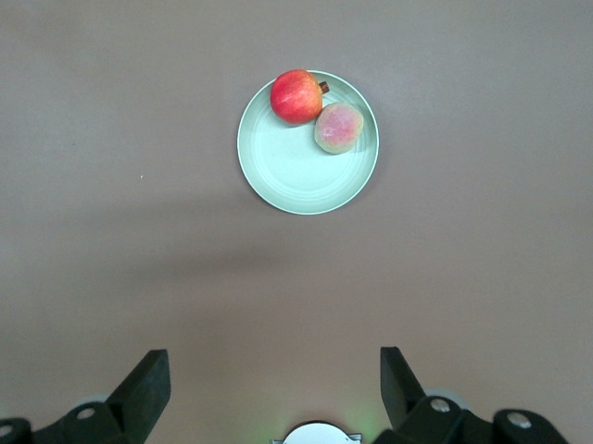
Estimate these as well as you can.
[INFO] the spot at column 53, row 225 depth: 62.8 cm.
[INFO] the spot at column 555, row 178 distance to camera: 59.5 cm.
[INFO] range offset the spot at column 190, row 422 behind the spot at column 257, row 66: 15.4 cm.
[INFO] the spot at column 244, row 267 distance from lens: 63.9 cm.
